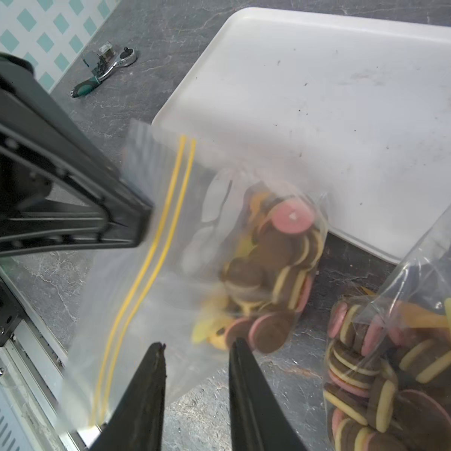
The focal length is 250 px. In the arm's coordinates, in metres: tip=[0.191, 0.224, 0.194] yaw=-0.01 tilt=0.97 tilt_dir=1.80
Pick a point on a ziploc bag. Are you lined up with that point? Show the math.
Ziploc bag: pixel (444, 362)
Spot straight below the gripper: (255, 356)
Offset right in the picture ≈ 0.127 m
Offset up in the picture ≈ -0.002 m
Picture right, in the arm's axes = (cos(yaw), sin(yaw)) = (cos(-0.01), sin(-0.01)) = (1.000, -0.010)
Picture up, in the arm's axes = (-sin(yaw), cos(yaw)) = (0.010, 1.000)
Move = offset right · picture right + offset up · picture up = 0.127 · (1.000, -0.010) + (-0.002) · (0.010, 1.000) = (0.127, -0.003) m
New position = tip + move = (0.191, 0.224) + (0.127, -0.003) = (0.318, 0.221) m
Distance to move = √(0.127² + (-0.003)²) = 0.127 m
Lined up (within 0.02 m)? 0.127 ≥ 0.02, so no
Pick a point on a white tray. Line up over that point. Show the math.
White tray: pixel (386, 104)
Spot straight below the gripper: (255, 356)
Offset right in the picture ≈ 0.179 m
Offset up in the picture ≈ 0.248 m
Picture right, in the arm's axes = (cos(yaw), sin(yaw)) = (cos(-0.01), sin(-0.01)) = (1.000, -0.010)
Picture up, in the arm's axes = (-sin(yaw), cos(yaw)) = (0.010, 1.000)
Move = offset right · picture right + offset up · picture up = 0.179 · (1.000, -0.010) + 0.248 · (0.010, 1.000) = (0.181, 0.246) m
New position = tip + move = (0.191, 0.224) + (0.181, 0.246) = (0.372, 0.470) m
Distance to move = √(0.181² + 0.246²) = 0.305 m
Lined up before moving (within 0.02 m)? 0.305 ≥ 0.02, so no
